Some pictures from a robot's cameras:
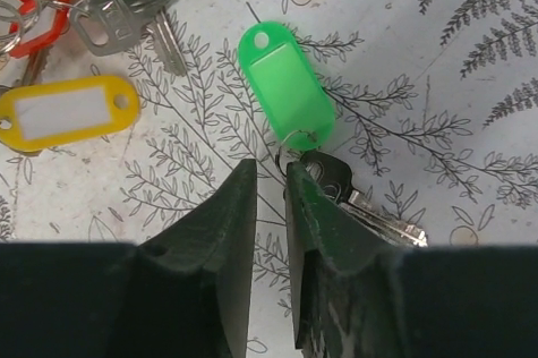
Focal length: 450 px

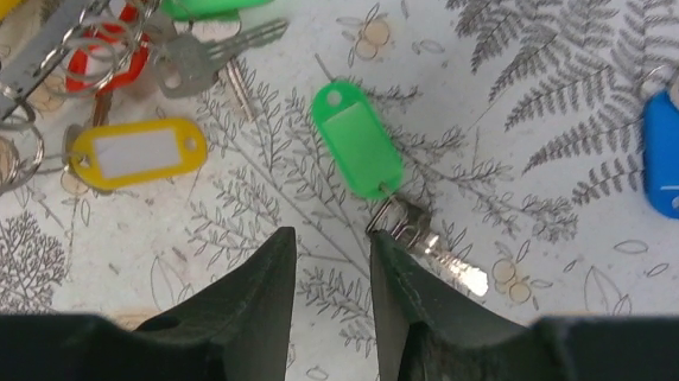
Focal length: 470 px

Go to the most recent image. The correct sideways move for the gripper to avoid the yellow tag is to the right.
